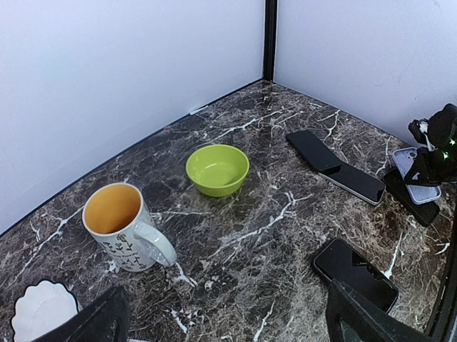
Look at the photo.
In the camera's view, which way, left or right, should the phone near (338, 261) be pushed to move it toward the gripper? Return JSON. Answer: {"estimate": "left"}
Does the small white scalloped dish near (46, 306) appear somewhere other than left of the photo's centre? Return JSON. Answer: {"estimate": "no"}
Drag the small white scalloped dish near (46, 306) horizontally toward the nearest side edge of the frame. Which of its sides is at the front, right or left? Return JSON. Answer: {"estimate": "left"}
